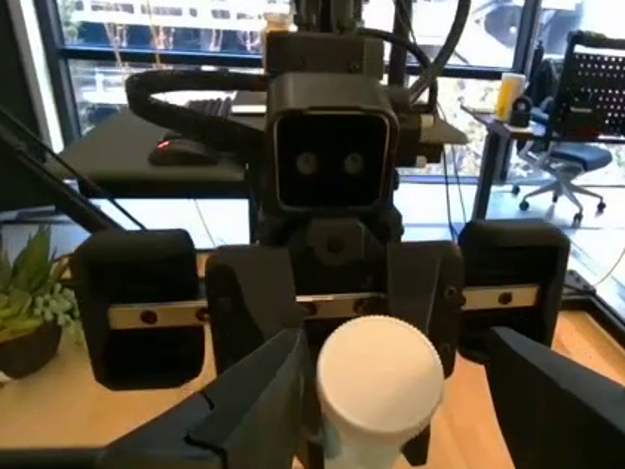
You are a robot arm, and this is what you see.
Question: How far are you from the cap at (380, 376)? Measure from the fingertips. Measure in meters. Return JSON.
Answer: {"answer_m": 0.011}

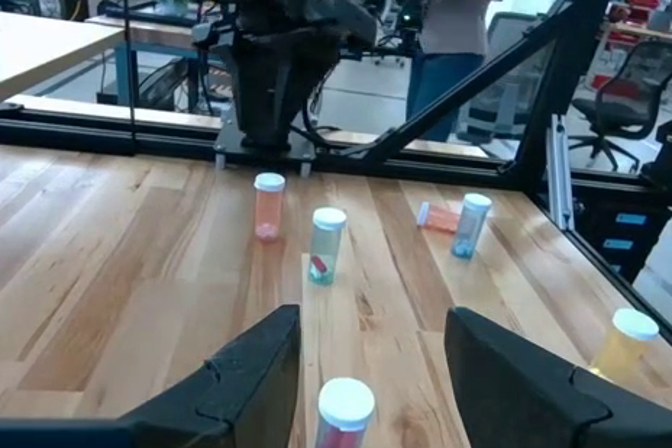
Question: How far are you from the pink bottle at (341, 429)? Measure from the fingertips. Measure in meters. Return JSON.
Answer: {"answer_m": 0.125}

